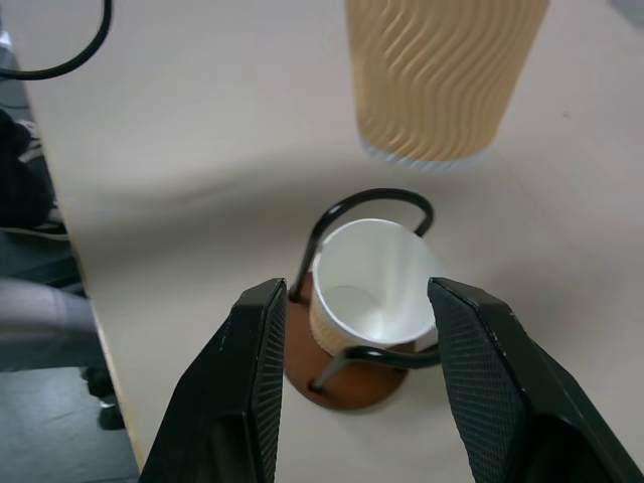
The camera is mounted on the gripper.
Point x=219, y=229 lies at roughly 0.326 m from the camera.
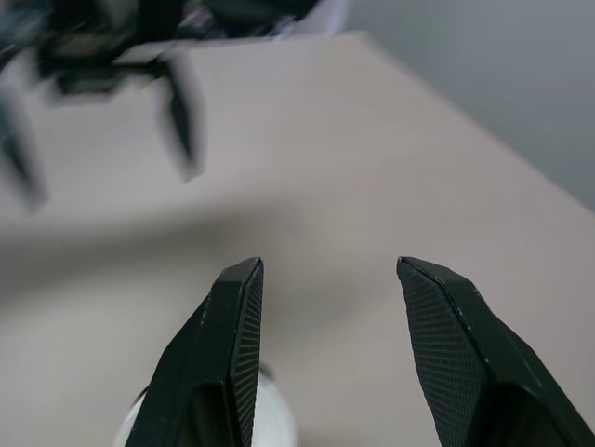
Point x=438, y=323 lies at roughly 0.076 m from the camera.
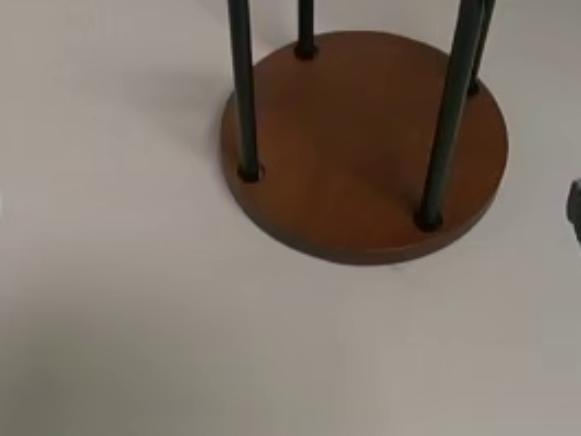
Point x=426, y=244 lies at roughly 0.291 m from the camera.
